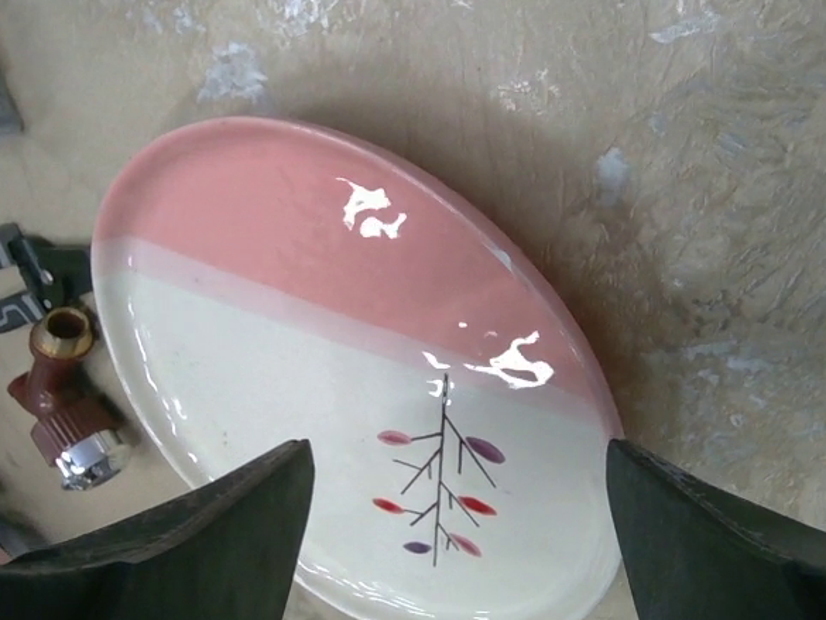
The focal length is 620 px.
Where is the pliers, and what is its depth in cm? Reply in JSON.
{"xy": [52, 266], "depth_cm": 28.6}
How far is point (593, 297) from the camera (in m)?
0.174
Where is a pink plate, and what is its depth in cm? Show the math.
Pixel: (315, 287)
Opposite edges: (128, 163), (605, 590)
Size in pixels = √((605 - 128)² + (590 - 163)²) = 640 px
Real size ≈ 19.5 cm
Distance from the camera = focal length × real size / size in pixels = 620 × 19.5 / 640 = 18.9 cm
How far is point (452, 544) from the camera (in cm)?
21.8
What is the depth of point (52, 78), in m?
0.236
